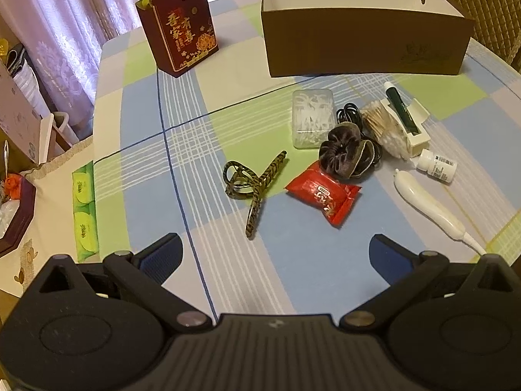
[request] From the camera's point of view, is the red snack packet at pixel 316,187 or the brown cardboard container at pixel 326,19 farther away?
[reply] the brown cardboard container
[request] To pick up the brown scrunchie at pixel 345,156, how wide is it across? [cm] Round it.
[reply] 5cm
